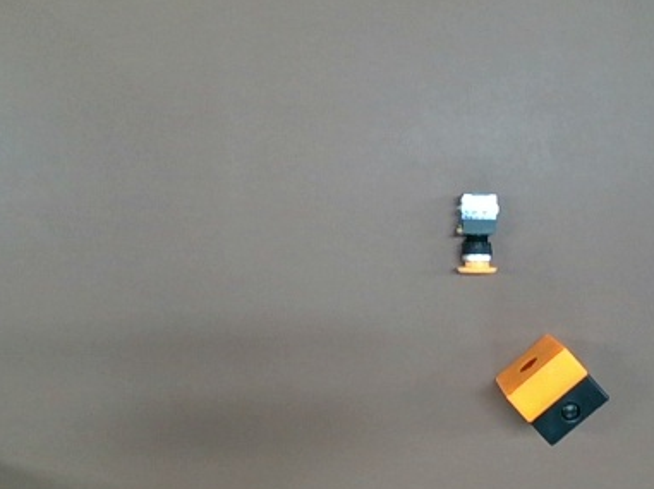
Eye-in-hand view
From where the picture was taken, the spot at (302, 153) is about 68.1 centimetres away.
The segment joining the spot at (579, 376) and the spot at (442, 30) has a length of 35.8 centimetres.
The segment joining the spot at (356, 59) and the spot at (282, 174) has a length of 13.5 centimetres.
